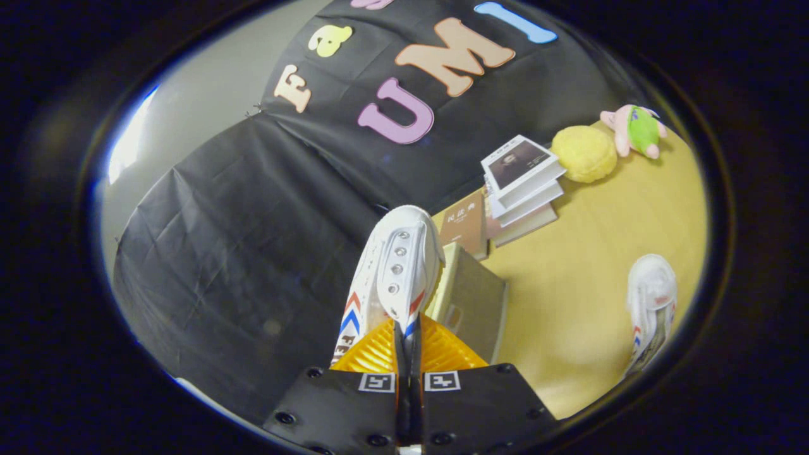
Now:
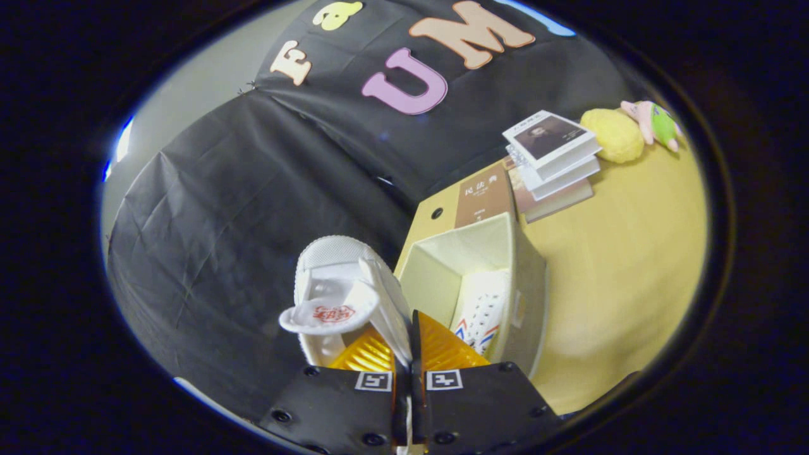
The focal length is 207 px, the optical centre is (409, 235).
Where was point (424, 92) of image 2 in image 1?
[413, 122]
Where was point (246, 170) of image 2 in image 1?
[255, 195]
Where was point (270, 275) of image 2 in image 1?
[275, 290]
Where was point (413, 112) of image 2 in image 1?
[404, 142]
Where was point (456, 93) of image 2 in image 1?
[442, 121]
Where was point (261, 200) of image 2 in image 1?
[268, 223]
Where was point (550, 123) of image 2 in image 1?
[521, 149]
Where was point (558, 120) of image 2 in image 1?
[529, 145]
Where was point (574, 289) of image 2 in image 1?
[527, 308]
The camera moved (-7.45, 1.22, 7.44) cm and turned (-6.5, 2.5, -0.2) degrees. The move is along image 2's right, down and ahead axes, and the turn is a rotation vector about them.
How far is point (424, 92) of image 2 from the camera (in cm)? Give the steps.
Match in image 1: (413, 122)
Lens distortion: too large to triangulate
Estimated depth ~ 66.8 cm
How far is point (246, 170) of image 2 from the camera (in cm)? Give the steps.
Match in image 1: (255, 195)
Lens distortion: too large to triangulate
Estimated depth ~ 67.9 cm
